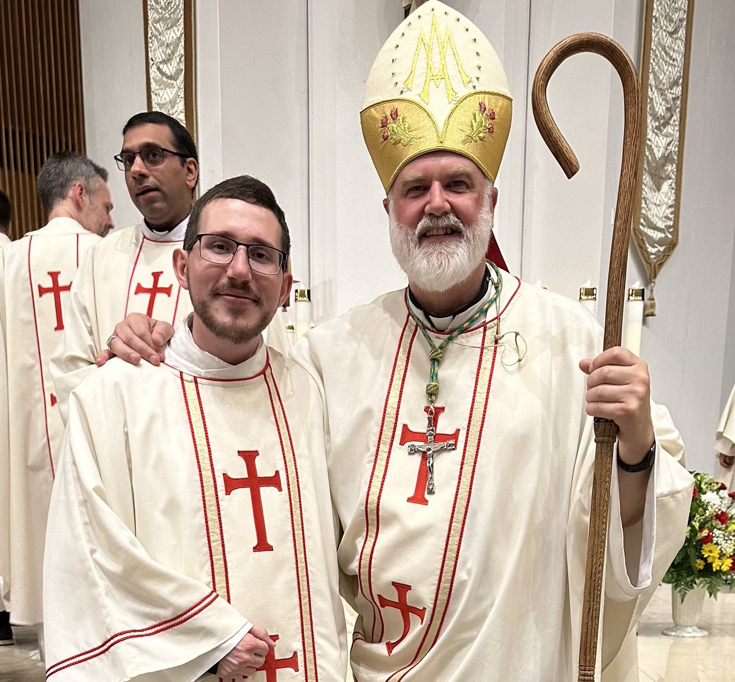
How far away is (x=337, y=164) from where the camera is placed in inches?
222

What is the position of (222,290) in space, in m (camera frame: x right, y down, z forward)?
(-0.36, -0.13, 1.95)

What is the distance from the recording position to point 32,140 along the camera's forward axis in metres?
7.70

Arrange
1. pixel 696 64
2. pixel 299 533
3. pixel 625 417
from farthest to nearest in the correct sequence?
1. pixel 696 64
2. pixel 299 533
3. pixel 625 417

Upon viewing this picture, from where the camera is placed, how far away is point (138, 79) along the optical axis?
7.03 m

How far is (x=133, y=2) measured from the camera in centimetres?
704

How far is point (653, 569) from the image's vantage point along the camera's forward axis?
191 centimetres

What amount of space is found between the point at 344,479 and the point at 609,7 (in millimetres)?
3719

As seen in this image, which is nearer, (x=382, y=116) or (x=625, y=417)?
(x=625, y=417)

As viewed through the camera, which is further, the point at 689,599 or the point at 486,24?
the point at 486,24

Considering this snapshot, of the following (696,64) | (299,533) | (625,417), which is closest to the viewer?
(625,417)

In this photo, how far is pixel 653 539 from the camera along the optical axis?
184cm

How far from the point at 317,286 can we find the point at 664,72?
2769mm

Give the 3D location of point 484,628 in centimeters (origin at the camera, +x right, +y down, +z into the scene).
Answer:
(29, 70, 192)

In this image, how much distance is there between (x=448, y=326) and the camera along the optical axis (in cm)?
220

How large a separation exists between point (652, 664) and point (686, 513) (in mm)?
2556

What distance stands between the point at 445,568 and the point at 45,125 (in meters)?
7.14

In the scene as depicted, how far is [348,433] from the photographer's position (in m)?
2.15

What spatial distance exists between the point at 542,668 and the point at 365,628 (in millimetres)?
479

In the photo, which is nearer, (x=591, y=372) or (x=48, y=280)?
(x=591, y=372)

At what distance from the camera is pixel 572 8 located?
4859 millimetres

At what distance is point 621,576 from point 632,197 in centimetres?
89

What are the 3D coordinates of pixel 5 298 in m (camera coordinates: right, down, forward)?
(-1.82, -0.21, 3.96)
